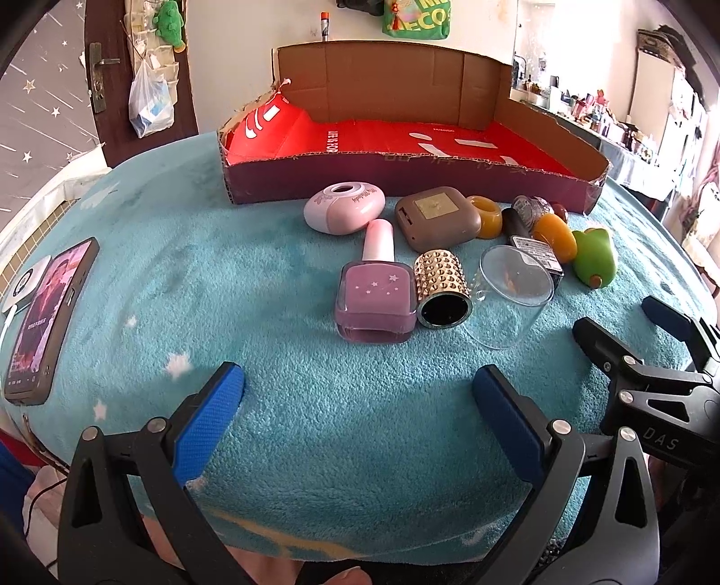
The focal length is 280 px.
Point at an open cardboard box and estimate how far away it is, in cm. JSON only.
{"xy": [405, 180], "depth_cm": 19.6}
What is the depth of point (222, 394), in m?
0.087
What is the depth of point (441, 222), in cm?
15.8
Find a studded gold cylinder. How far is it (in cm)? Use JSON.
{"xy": [443, 288], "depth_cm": 11.5}
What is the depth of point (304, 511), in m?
0.072
